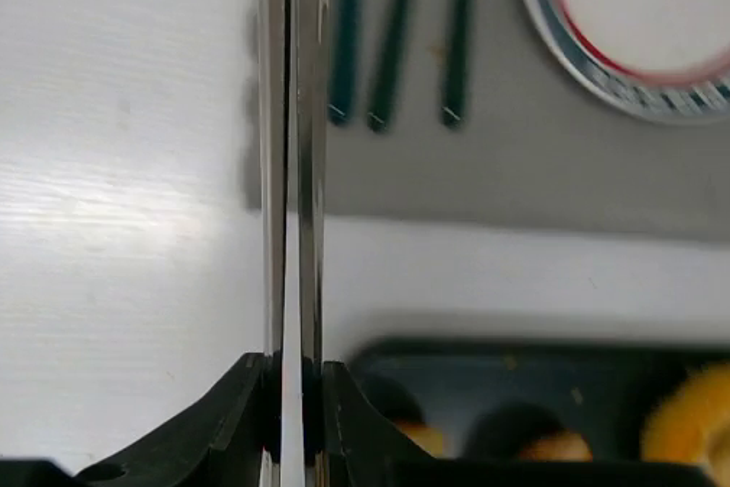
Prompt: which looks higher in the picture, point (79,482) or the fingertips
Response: The fingertips.

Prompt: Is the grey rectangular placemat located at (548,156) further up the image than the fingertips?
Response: Yes.

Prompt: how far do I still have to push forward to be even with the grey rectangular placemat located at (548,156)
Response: 19.9 cm.

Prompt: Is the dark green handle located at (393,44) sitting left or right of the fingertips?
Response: Right.

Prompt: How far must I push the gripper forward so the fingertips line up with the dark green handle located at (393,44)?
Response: 23.0 cm.

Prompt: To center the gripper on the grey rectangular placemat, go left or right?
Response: Right.

